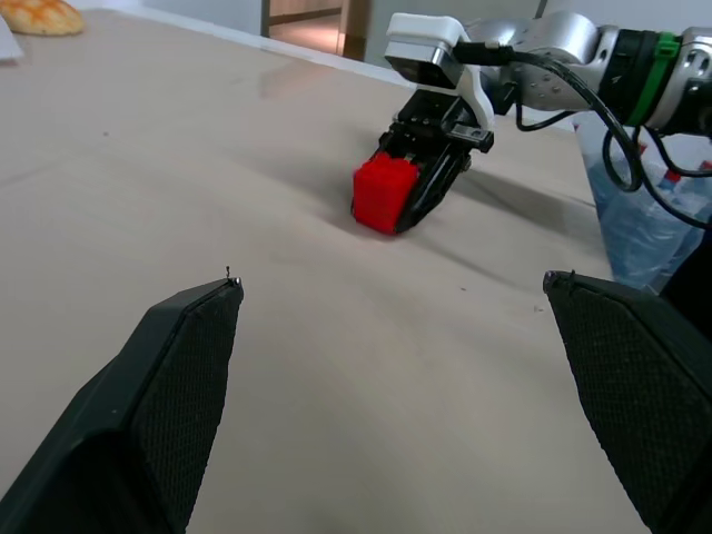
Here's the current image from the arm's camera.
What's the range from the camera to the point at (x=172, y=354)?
66 mm.

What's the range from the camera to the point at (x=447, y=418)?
188 mm.

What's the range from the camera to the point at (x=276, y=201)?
314 mm.

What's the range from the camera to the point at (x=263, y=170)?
349 mm.

